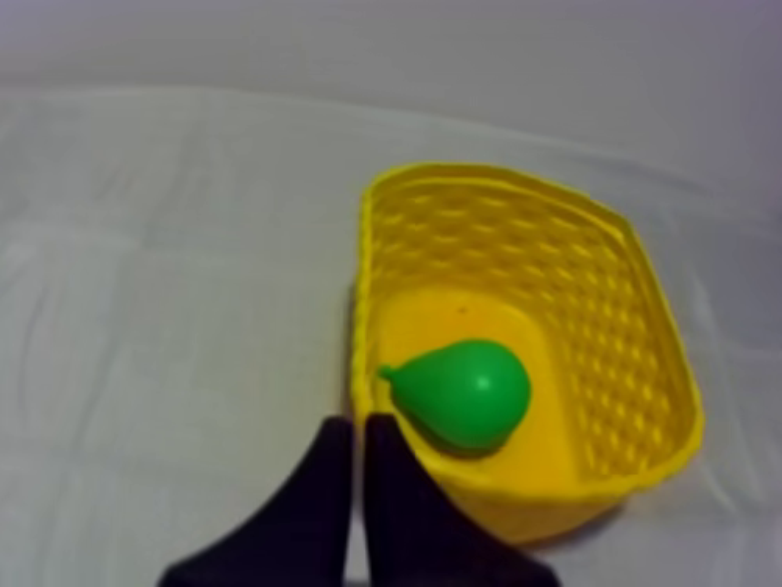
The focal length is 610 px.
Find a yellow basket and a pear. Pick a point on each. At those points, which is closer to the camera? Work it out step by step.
Yellow basket: pixel (501, 261), depth ≈ 41.9 cm
Pear: pixel (461, 386), depth ≈ 32.7 cm
Depths: 32.7 < 41.9
Closer: pear
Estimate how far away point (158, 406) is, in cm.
33.0
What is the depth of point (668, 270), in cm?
51.4
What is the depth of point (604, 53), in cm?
53.8
